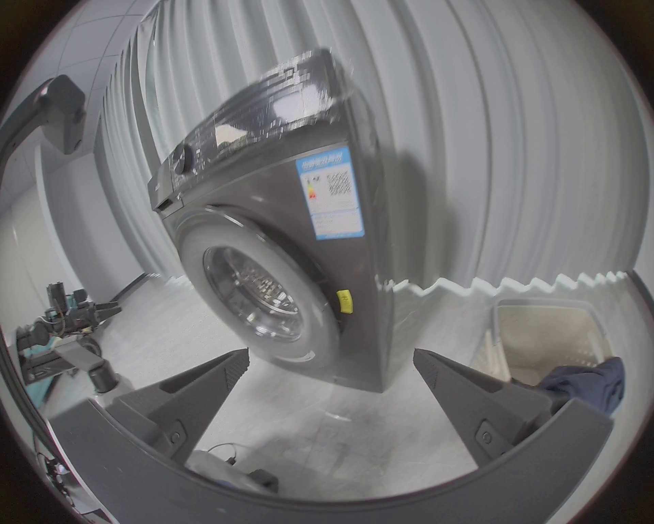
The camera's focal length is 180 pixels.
Query: What's the camera's distance to the point at 183,279 (cm)? Leave out the unit.
Result: 188.3
Query: What's the camera's distance to the point at 387,111 (cm)? Leave out the unit.
Result: 55.0
Query: What's the camera's distance to the point at 278,398 (cm)? Leave out the unit.
Result: 58.7
Query: What's the camera's distance to the point at 299,237 (cm)? Leave out the unit.
Result: 26.1
Query: What's the camera's distance to the point at 236,185 (cm)? Leave out the unit.
Result: 24.5
